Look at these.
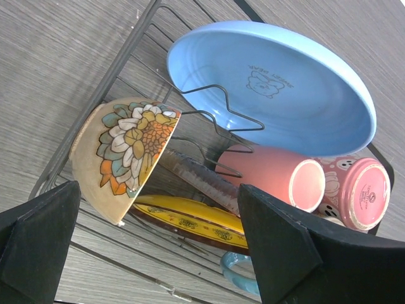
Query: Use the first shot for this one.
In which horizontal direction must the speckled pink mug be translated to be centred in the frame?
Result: left
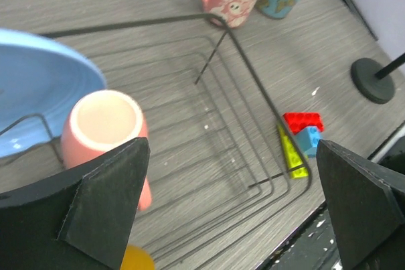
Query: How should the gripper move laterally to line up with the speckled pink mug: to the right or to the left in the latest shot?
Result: left
